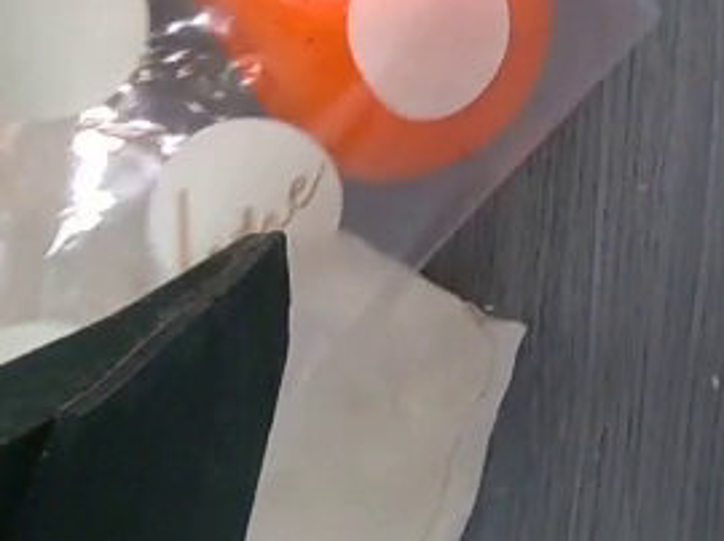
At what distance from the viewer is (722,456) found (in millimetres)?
250

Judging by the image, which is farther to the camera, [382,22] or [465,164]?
[465,164]

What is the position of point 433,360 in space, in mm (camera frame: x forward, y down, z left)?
(232, 19, -16)

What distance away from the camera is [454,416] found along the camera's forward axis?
0.233 m

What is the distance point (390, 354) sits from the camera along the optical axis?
0.232m

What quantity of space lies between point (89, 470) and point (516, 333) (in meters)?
0.150

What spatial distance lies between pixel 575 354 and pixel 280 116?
112mm

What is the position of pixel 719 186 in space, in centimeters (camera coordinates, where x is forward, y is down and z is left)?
(24.4, -2.0, -8.6)

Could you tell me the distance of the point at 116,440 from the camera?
9.9 centimetres

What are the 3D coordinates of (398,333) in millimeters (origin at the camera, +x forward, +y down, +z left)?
(231, 13, -8)

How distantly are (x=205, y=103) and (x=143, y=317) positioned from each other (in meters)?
0.055

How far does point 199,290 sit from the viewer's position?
12.8 cm

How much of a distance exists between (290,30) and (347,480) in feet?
0.358

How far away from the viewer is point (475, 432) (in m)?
0.234

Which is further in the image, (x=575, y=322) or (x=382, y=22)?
(x=575, y=322)

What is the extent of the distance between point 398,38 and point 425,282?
76mm

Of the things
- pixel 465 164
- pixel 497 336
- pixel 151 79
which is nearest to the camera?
pixel 151 79

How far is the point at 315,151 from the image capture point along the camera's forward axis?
167 millimetres

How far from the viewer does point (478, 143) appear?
0.603 ft

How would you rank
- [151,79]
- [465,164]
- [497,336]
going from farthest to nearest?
[497,336]
[465,164]
[151,79]

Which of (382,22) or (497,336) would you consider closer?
(382,22)

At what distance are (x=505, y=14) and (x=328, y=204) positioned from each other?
4.3 cm

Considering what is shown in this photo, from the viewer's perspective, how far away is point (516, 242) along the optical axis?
245mm
